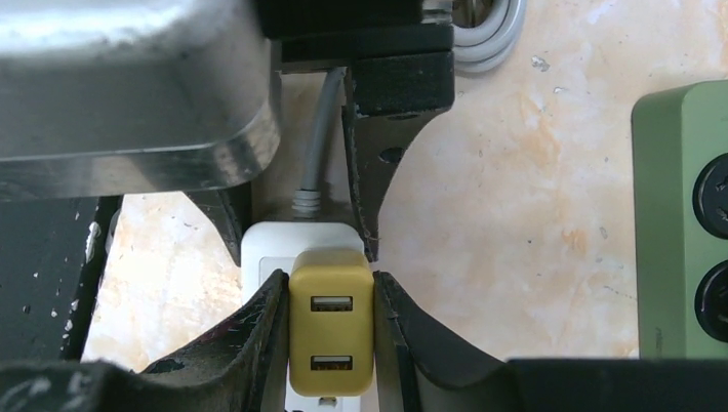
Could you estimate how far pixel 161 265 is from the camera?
19.9cm

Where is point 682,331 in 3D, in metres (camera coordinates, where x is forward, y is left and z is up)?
(0.193, -0.137, -0.054)

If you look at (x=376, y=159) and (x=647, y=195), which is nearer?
(x=376, y=159)

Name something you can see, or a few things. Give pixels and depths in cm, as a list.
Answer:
- socket [269, 252]: 16.9 cm
- mustard-yellow USB plug [329, 340]: 12.8 cm

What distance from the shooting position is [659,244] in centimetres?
20.1

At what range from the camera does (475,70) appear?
202mm

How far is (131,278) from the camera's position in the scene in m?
0.20

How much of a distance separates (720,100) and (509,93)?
0.08m

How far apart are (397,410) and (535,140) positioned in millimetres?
161

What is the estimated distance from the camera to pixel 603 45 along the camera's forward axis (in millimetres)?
210

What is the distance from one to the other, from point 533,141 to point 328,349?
0.14 m

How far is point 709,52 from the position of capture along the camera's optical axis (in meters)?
0.21

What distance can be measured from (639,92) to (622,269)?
8.4 cm

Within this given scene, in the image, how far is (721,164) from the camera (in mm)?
185

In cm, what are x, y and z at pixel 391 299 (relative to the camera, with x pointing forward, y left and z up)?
(11.3, -0.7, -2.4)

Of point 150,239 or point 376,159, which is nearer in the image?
point 376,159

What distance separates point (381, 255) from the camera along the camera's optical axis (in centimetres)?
20.6
